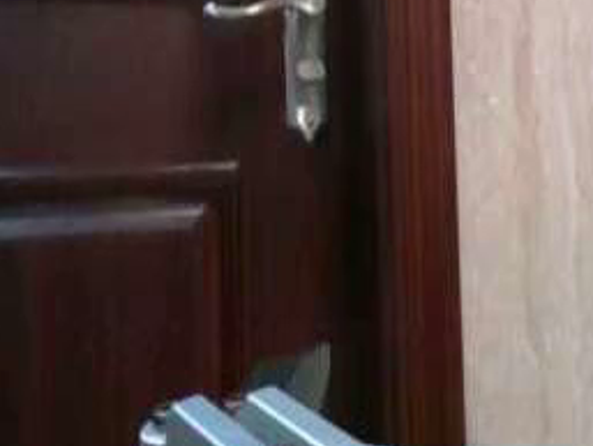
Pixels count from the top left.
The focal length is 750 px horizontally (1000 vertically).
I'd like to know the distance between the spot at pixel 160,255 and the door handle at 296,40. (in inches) 8.3 in
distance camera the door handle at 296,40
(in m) 0.806 m
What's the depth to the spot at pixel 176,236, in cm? 79.9 cm
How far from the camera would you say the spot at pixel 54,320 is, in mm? 783 mm
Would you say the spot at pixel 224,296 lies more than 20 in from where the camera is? Yes
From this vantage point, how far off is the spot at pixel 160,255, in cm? 79.7 cm
